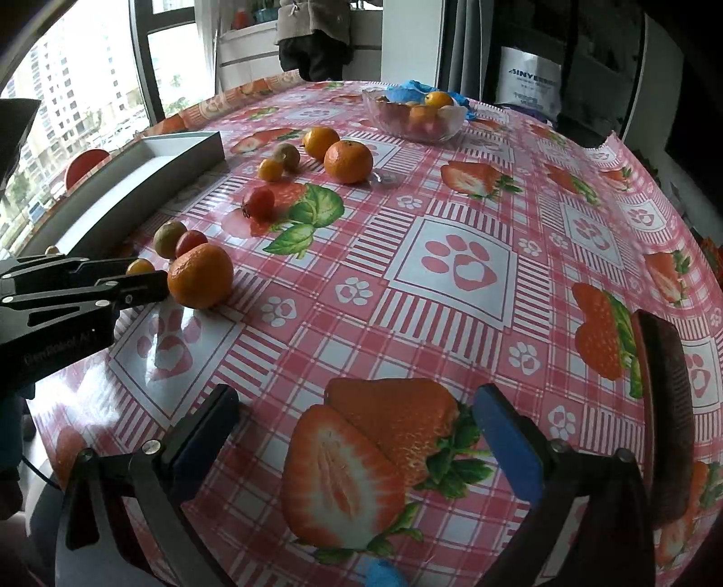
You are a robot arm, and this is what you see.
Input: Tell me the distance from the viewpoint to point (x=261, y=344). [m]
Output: 0.127m
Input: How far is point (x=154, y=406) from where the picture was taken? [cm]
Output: 10.5cm
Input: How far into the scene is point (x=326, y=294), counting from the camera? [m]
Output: 0.144m
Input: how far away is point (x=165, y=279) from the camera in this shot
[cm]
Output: 13.8cm
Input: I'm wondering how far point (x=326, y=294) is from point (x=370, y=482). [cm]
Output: 9.3cm
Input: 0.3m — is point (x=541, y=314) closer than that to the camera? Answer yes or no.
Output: Yes
